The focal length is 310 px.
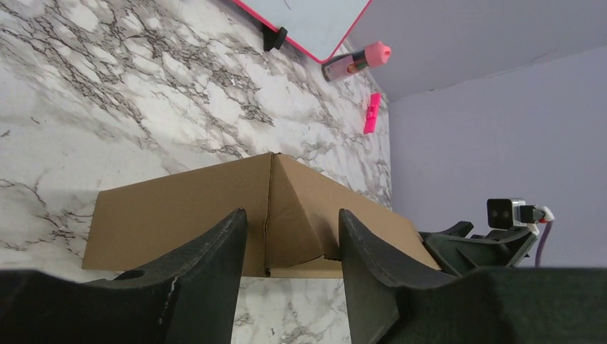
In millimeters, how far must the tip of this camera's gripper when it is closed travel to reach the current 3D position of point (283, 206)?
6

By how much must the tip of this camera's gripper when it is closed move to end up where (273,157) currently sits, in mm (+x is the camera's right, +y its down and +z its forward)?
(-10, -28, 12)

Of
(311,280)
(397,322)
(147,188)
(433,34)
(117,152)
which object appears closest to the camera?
(397,322)

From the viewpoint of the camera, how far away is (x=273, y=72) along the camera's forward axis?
1.573 feet

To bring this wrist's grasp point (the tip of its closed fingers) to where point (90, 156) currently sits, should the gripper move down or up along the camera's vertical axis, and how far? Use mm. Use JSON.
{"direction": "up", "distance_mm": 34}

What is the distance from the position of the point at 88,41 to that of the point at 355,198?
10.08 inches

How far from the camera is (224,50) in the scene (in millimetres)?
394

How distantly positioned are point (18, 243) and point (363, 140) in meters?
0.675

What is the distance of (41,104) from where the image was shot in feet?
0.738

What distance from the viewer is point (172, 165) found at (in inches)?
12.21

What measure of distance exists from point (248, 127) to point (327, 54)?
236 mm

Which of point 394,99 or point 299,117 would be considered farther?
point 394,99

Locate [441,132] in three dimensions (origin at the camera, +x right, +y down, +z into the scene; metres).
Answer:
(0.401, -0.127, 0.918)

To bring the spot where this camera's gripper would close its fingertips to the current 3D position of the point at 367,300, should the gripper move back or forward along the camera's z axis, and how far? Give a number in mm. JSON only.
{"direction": "back", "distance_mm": 70}

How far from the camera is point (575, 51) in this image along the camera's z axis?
2.553ft

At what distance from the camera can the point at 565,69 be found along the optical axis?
0.789m

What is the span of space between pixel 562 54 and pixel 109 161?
1028 millimetres

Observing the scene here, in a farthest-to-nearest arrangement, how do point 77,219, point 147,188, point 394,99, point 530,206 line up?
point 394,99, point 530,206, point 77,219, point 147,188

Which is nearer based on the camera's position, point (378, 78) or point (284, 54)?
point (284, 54)

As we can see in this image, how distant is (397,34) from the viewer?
756mm

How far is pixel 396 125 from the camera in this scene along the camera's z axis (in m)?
1.006

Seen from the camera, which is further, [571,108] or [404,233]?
[571,108]

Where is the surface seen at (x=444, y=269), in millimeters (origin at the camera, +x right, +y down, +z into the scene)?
(148, 100, 329)

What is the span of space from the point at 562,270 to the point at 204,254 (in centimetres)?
8.1

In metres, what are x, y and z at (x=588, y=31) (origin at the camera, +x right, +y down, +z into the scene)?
(0.658, -0.336, 0.717)

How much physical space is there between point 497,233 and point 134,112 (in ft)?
1.375

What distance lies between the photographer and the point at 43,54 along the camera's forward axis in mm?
230
